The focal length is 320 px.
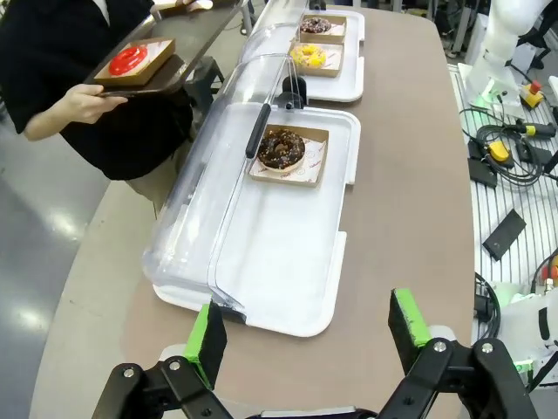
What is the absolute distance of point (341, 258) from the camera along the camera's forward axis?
0.499 meters

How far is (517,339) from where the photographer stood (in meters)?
0.452

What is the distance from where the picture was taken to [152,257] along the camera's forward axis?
41.4 centimetres

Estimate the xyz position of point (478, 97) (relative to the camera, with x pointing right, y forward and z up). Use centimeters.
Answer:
(66.0, 84.7, 38.2)

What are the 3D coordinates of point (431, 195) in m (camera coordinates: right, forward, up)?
(0.295, 0.561, 0.034)

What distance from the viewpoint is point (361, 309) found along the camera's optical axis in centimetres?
47.9

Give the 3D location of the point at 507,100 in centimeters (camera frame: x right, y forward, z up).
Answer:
(77.4, 81.6, 37.9)

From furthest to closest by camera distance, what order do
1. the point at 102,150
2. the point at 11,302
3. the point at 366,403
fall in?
the point at 11,302
the point at 102,150
the point at 366,403

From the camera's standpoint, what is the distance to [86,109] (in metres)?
0.485

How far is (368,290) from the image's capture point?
0.493 metres

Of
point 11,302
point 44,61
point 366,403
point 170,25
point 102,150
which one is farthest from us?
point 11,302

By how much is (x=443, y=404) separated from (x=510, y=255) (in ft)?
1.424

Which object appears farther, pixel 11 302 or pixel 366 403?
pixel 11 302

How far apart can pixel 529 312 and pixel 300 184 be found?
1.690 feet

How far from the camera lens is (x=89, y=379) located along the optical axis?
1.253m

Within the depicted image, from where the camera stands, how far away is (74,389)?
1222 millimetres

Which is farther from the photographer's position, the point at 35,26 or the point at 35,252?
the point at 35,252

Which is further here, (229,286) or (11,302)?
(11,302)

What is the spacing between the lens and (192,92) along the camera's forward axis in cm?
162.5

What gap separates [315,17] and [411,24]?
0.335m

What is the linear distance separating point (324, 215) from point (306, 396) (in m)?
0.307

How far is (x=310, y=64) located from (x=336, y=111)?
0.183 meters

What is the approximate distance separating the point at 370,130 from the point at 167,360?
2.097ft
